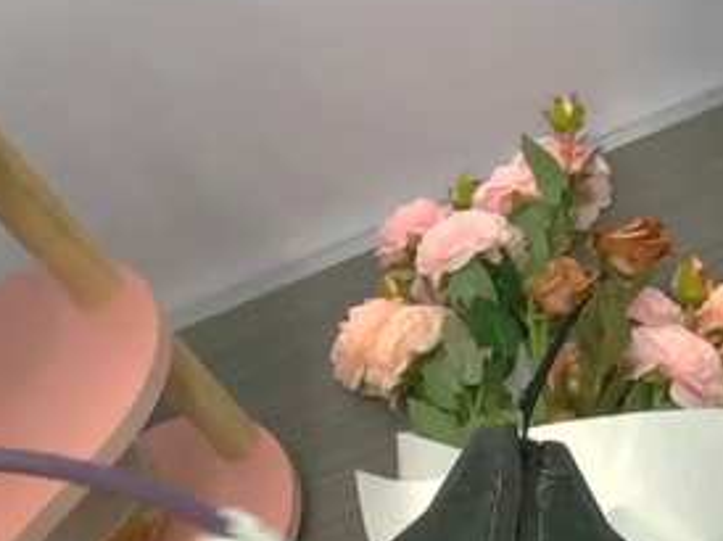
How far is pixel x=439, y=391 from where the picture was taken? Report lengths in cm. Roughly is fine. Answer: 67 cm
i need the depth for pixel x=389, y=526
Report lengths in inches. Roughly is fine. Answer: 23 in
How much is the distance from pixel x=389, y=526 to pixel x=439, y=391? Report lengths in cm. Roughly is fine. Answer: 11 cm
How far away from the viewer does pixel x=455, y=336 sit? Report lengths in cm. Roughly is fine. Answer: 68 cm
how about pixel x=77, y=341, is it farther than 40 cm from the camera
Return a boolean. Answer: true
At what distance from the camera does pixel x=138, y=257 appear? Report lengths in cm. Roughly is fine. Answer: 86 cm
